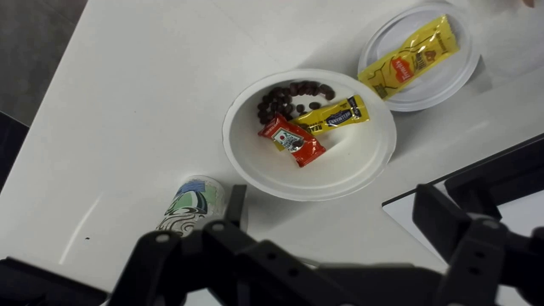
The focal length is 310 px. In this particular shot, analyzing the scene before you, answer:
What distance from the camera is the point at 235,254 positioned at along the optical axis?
0.309 ft

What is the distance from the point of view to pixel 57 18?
1.28m

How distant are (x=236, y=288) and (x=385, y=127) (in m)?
0.21

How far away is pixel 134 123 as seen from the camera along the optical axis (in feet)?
1.17

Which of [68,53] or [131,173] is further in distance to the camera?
[131,173]

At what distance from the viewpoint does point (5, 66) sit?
1442 mm

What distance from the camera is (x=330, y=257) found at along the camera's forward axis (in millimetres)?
525

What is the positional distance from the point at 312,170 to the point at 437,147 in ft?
0.45

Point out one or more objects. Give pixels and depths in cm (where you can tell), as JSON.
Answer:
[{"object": "round see-through dish", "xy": [446, 76]}, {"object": "shiny red sauce packet", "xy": [296, 140], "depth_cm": 32.1}, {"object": "shallow round white bowl", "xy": [353, 163], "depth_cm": 32.1}]

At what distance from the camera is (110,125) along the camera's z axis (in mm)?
362

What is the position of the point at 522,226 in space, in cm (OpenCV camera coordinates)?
(32.3, 9.2, 40.7)

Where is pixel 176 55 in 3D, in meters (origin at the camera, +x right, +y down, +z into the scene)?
(-0.091, -0.093, 0.291)

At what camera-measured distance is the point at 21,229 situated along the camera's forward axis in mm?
562

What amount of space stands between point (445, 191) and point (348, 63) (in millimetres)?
207

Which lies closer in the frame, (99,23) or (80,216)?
(99,23)

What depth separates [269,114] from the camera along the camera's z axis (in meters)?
0.32

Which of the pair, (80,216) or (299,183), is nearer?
(299,183)

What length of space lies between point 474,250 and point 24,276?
0.85 m
